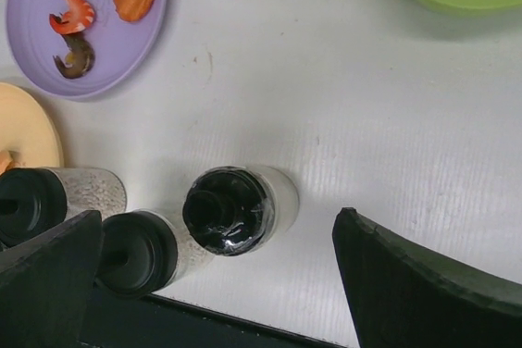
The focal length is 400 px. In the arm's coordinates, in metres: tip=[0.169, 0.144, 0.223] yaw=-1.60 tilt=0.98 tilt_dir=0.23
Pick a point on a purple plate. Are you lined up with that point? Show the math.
Purple plate: at (120, 40)
Spot straight below the gripper: (305, 200)
Error right in the image ~ -0.183 m
Error up in the image ~ 0.164 m
Image right, in the arm's axes = (cos(yaw), sin(yaw)) = (cos(-1.60), sin(-1.60)) = (-0.029, -1.000)
Image up, in the arm's axes = (-sin(yaw), cos(yaw)) = (1.000, -0.029)
Move = error right * image right + error up * image up = -0.183 * (-0.029, -1.000) + 0.164 * (1.000, -0.029) = (0.169, 0.178) m
New position = tip + move = (0.169, 0.144) + (0.169, 0.178) = (0.338, 0.322) m
Distance to move = sqrt(0.169**2 + 0.178**2) = 0.245 m
Lined up (within 0.02 m)? 0.245 >= 0.02, so no
